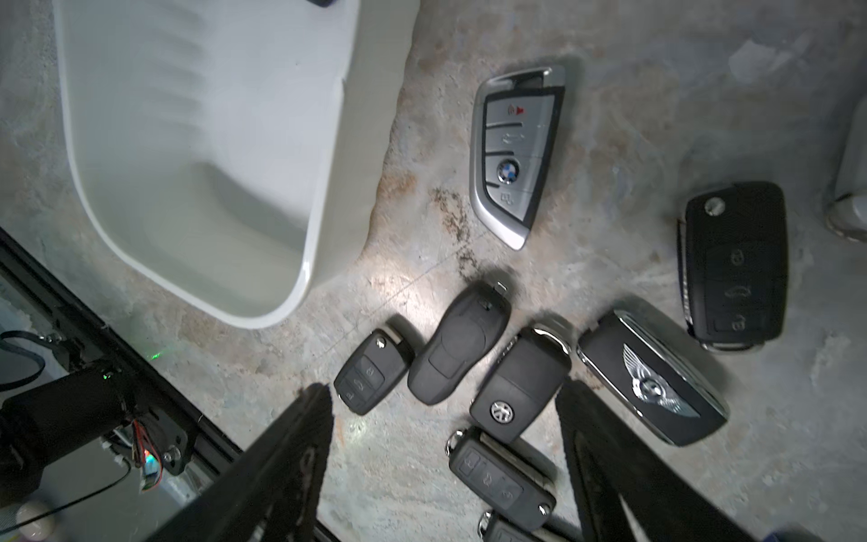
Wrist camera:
Operator: Using column numbers that increase to the right, is the column of the small three-button key located at (x=368, y=376) the smaller number compared with the round-badge flip key located at (x=515, y=390)?
Options: yes | no
Robot: yes
Operator: Pushing the winged-badge key located at (x=651, y=379) in a straight line until it touches the silver key located at (x=515, y=155): which way does the winged-badge key located at (x=651, y=379) travel in the camera's view, right or left?
Options: left | right
Robot: left
Operator: If a tool sits on the left side of the round-badge flip key located at (x=515, y=390) in the camera's view and pushes it sideways, will the round-badge flip key located at (x=515, y=390) move away from the gripper?
Options: no | yes
Robot: yes
Operator: To push the winged-badge key located at (x=651, y=379) toward the gripper, which side of it should your hand go on, right or left, as seen from the camera?
Options: left | right
Robot: right
